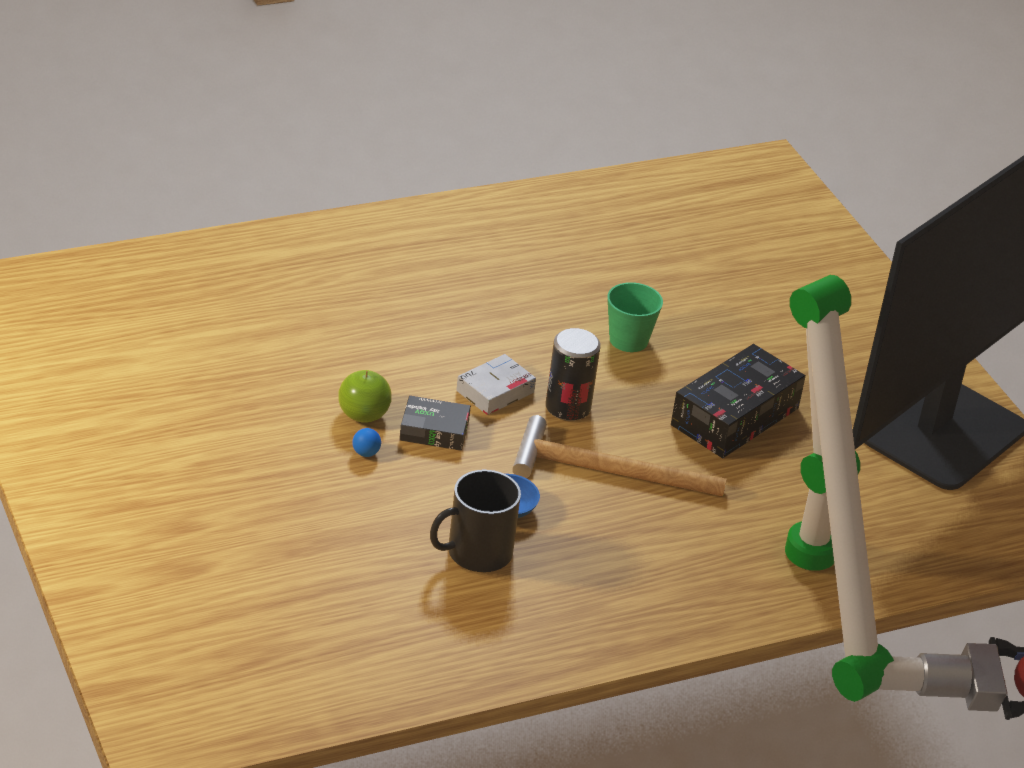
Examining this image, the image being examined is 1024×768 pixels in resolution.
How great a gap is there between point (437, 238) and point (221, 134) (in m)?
1.869

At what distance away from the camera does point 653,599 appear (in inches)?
129.83

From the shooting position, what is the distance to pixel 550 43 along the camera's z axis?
6.107 m

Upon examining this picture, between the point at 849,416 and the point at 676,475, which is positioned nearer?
the point at 849,416

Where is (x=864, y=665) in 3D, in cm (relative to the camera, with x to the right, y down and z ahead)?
(43.1, 34.4, 306.5)

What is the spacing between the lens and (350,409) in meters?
3.491

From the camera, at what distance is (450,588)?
327.7 centimetres

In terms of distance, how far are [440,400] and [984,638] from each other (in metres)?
1.497

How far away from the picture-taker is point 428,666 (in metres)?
3.160

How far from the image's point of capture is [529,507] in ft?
11.165

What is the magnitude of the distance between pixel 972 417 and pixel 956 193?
2.186 metres

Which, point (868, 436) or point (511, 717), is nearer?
point (511, 717)

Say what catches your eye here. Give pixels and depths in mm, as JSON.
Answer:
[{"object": "can", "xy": [572, 374], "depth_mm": 3516}]

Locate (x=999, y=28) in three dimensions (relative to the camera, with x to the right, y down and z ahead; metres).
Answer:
(1.241, -0.905, 6.382)

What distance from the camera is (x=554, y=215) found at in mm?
3976

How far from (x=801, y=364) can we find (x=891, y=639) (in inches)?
39.44

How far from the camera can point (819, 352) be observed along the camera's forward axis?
124.82 inches

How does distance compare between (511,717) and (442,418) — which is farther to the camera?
(442,418)
